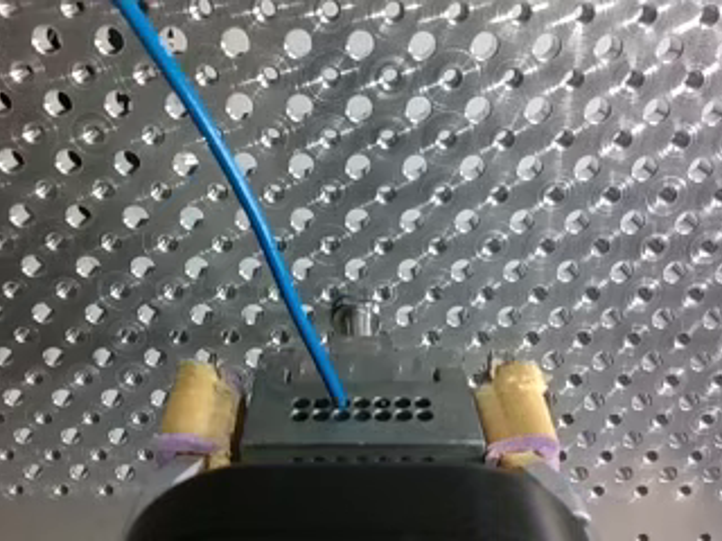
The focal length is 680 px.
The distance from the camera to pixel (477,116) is 0.236 m.
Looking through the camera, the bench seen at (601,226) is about 0.255 m away.
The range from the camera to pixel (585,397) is 0.291 m.
